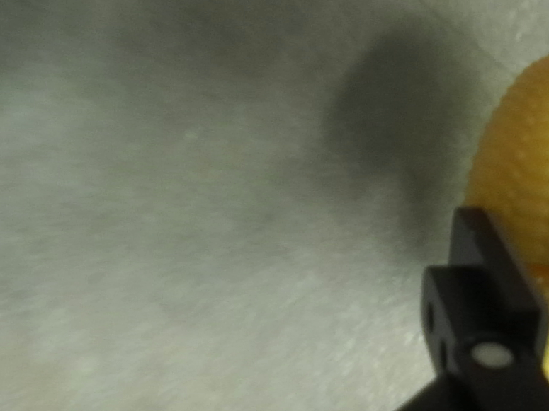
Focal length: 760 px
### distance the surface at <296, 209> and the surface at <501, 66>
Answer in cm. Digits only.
5.8

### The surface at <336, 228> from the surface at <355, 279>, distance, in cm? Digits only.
1.5

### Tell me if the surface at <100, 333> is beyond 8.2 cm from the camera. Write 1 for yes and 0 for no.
1

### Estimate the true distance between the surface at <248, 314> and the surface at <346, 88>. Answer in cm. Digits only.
6.2

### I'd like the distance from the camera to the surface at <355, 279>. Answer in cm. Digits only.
19.1

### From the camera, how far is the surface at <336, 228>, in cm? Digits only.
18.7

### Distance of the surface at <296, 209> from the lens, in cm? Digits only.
18.5

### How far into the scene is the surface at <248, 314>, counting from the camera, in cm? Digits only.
19.4

